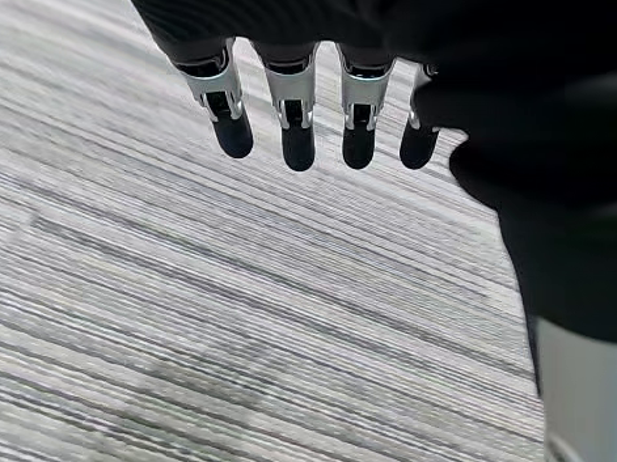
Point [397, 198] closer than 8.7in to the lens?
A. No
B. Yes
A
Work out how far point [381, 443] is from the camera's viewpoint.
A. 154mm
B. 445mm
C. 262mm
C
